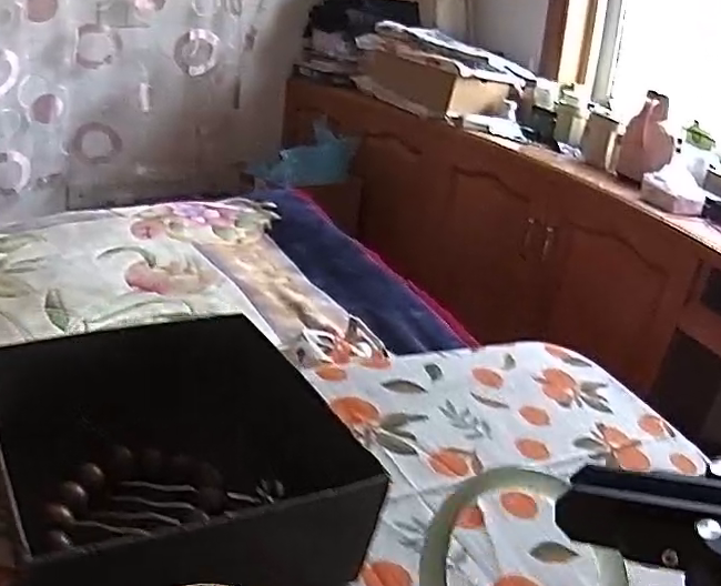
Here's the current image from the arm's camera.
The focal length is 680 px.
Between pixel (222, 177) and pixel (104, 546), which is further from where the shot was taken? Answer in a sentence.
Pixel (222, 177) is further away.

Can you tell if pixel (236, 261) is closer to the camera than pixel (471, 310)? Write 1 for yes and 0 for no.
1

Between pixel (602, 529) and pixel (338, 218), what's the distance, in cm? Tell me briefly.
~187 cm

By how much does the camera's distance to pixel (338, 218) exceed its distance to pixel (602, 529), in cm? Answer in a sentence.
The gap is 184 cm.

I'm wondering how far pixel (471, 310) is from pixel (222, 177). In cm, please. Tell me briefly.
About 98 cm.

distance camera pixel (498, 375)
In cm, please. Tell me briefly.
Roughly 44 cm.

